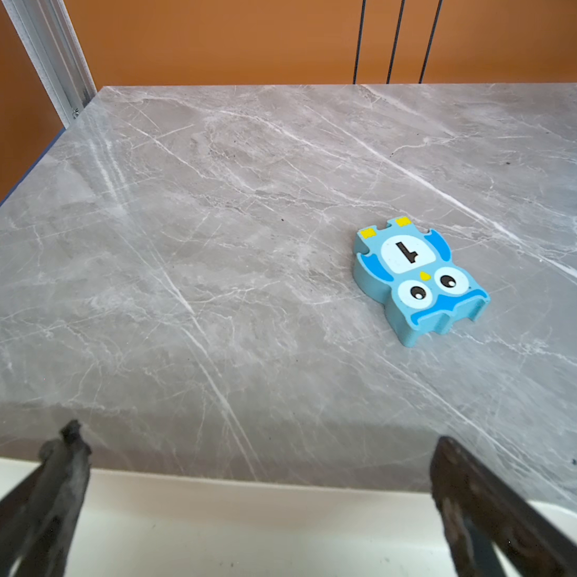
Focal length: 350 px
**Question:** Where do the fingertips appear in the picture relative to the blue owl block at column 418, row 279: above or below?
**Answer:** Below

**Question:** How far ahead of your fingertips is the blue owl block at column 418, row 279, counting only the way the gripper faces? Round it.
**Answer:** 11 cm

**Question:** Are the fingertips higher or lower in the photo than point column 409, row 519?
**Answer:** Higher

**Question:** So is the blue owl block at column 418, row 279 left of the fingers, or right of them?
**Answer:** Right

